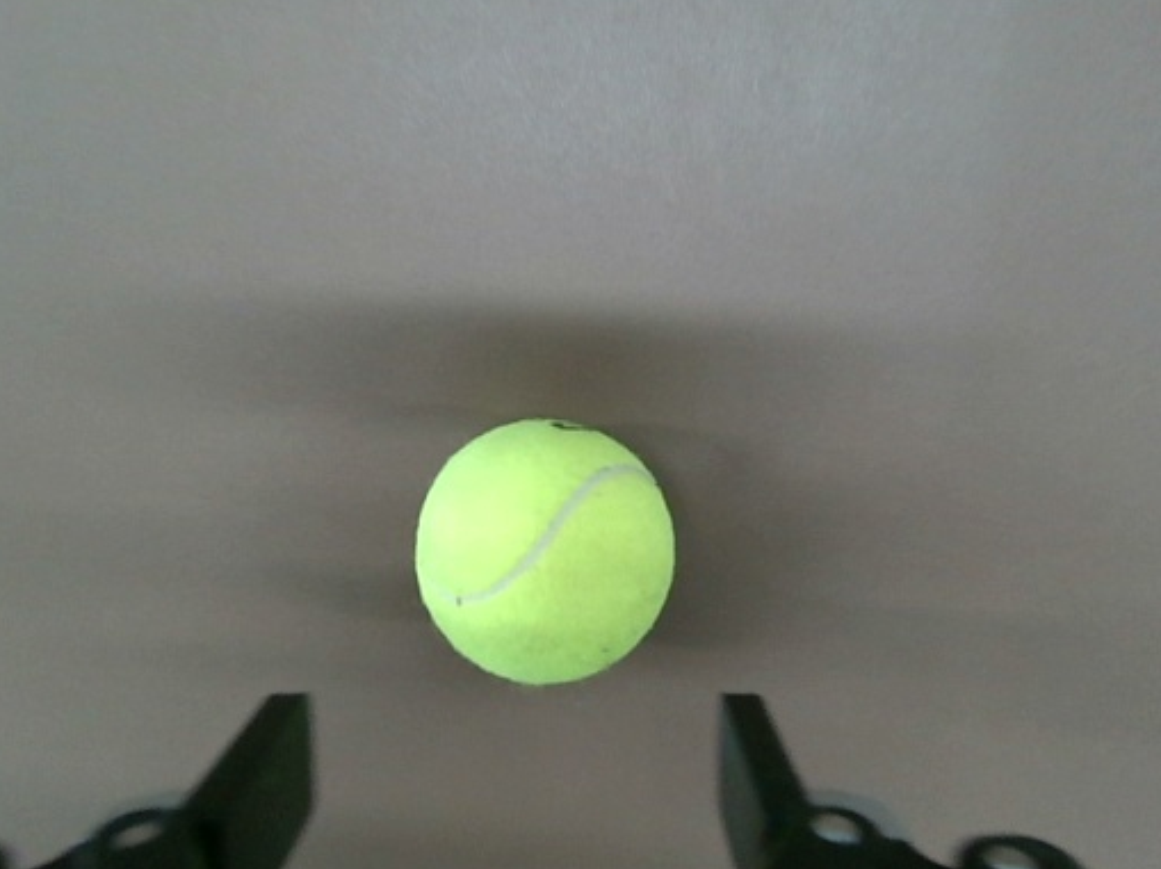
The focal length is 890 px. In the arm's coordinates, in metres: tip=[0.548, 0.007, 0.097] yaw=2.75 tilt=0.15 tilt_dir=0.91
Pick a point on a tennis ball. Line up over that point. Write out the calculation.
Tennis ball: at (546, 539)
Spot straight below the gripper: (535, 602)
Offset right in the picture ≈ 0.003 m
Offset up in the picture ≈ 0.015 m
Picture right, in the arm's axes = (cos(yaw), sin(yaw)) = (cos(2.75), sin(2.75)) = (-0.924, 0.382)
Picture up, in the arm's axes = (-sin(yaw), cos(yaw)) = (-0.382, -0.924)
Move = offset right × picture right + offset up × picture up = 0.003 × (-0.924, 0.382) + 0.015 × (-0.382, -0.924) = (-0.009, -0.013) m
Goal = tip + move = (0.548, 0.007) + (-0.009, -0.013) = (0.539, -0.006) m
Length of the move = √((-0.009)² + (-0.013)²) = 0.016 m
Already lined up (within 0.02 m)? 0.016 < 0.02, so yes
